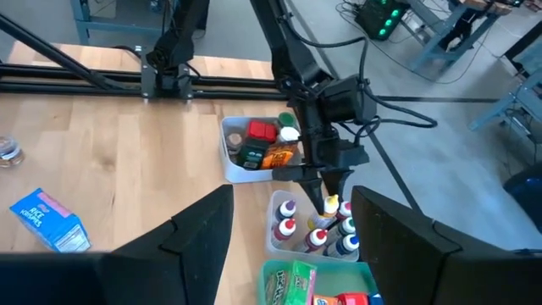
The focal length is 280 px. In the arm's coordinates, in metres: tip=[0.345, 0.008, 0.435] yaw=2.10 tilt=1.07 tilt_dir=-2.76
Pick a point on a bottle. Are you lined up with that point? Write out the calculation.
Bottle: at (313, 241)
Going straight down, the gripper lands: below the picture
Gap right in the picture: about 0.173 m
Gap up in the picture: about 0.137 m
Picture right, in the arm's axes = (cos(yaw), sin(yaw)) = (cos(2.10), sin(2.10)) = (-0.505, 0.863)
Picture up, in the arm's axes = (-sin(yaw), cos(yaw)) = (-0.863, -0.505)
Move = gap right * picture right + gap up * picture up = 0.173 * (-0.505, 0.863) + 0.137 * (-0.863, -0.505) = (-0.206, 0.080) m
Target = tip + move = (0.345, 0.008) + (-0.206, 0.080) = (0.139, 0.088) m
Length of the move = sqrt((-0.206)^2 + 0.080^2) = 0.221 m
Lined up (within 0.02 m)? 0.221 >= 0.02, so no
